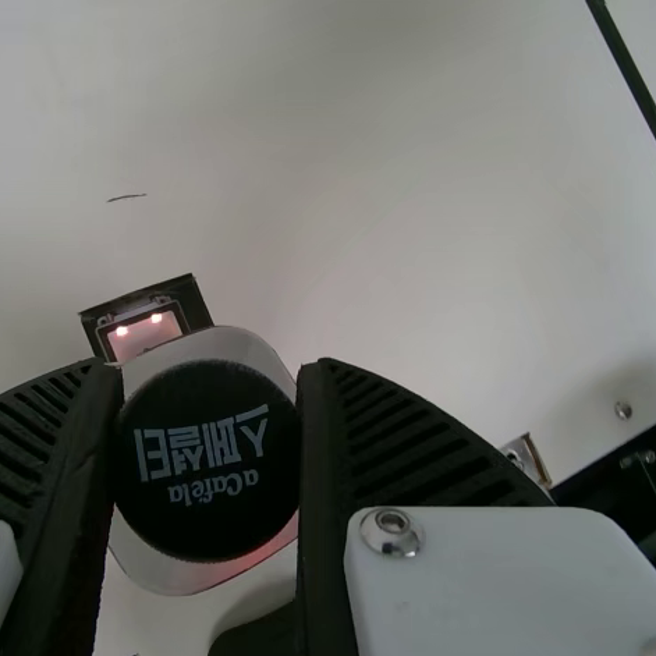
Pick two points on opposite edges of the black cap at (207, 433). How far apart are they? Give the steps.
Real span ≈ 3.9 cm
Opposite edges: (207, 361), (207, 560)
Span in the image = 560 - 361 = 199 px
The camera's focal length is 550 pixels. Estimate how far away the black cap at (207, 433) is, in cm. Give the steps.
Distance = focal length * real span / span in the image = 550 * 3.9 / 199 = 10.8 cm
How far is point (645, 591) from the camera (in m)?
0.060
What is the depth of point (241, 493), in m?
0.107
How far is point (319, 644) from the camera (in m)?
0.062
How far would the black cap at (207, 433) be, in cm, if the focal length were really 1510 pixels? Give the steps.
Distance = focal length * real span / span in the image = 1510 * 3.9 / 199 = 29.6 cm
